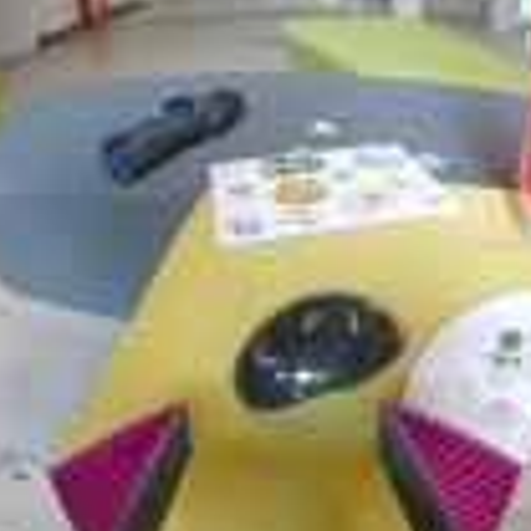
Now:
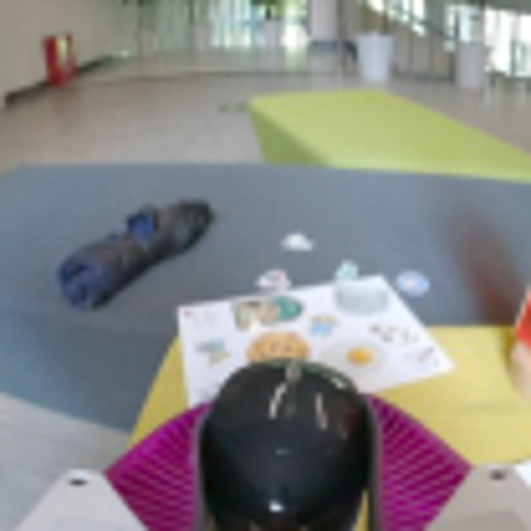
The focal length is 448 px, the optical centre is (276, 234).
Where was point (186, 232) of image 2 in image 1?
[220, 116]
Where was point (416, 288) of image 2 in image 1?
[432, 164]
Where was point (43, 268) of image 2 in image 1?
[84, 153]
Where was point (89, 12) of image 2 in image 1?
out of view
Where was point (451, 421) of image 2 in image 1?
[459, 250]
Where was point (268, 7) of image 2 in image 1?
out of view
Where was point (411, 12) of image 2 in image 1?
out of view
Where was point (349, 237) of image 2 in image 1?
[372, 125]
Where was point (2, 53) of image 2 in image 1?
out of view
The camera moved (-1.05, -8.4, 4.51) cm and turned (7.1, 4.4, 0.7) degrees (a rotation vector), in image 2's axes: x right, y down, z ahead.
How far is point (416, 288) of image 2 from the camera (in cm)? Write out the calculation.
Match in image 1: (432, 164)
Lens distortion: too large to triangulate
Estimated depth ≈ 50.0 cm
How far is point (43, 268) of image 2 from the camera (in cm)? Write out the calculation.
Match in image 1: (84, 153)
Lens distortion: too large to triangulate
Estimated depth ≈ 56.8 cm
